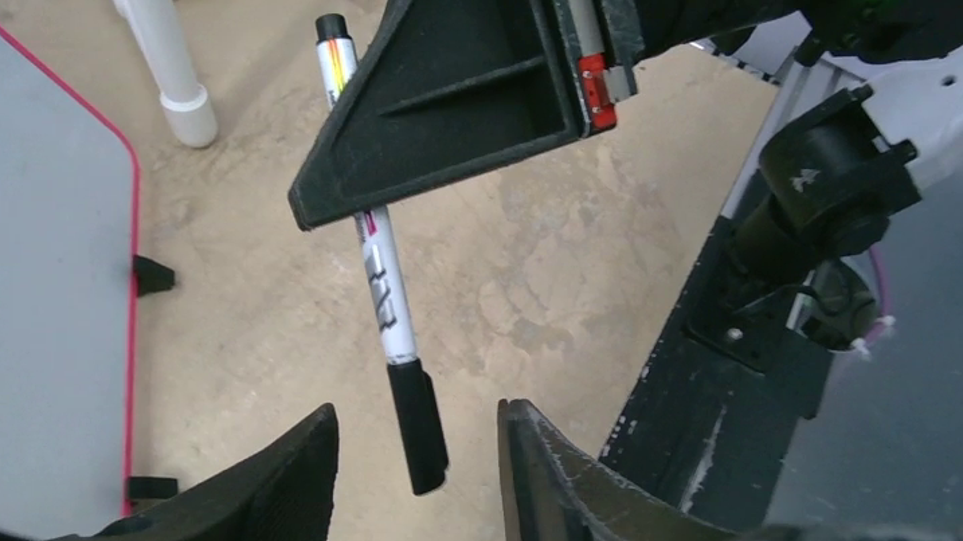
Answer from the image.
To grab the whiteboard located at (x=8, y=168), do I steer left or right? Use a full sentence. In the photo, the whiteboard located at (x=8, y=168) is found to the left of the gripper.
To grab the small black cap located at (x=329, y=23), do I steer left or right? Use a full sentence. In the photo, the small black cap located at (x=329, y=23) is found to the left of the gripper.
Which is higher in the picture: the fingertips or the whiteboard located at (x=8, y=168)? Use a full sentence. In the picture, the whiteboard located at (x=8, y=168) appears higher than the fingertips.
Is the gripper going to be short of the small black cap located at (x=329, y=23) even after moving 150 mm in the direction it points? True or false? false
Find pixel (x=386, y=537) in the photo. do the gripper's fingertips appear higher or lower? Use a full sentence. The gripper's fingertips are higher in the photo.
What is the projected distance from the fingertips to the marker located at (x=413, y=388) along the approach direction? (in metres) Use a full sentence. Ignoring sideways offset, the marker located at (x=413, y=388) is ahead of the fingertips along the approach axis by 0.016 m.
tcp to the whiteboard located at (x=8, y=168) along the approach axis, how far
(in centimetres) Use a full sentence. Along the gripper's pointing direction, the whiteboard located at (x=8, y=168) lies ahead of the fingertips by 18.8 cm.
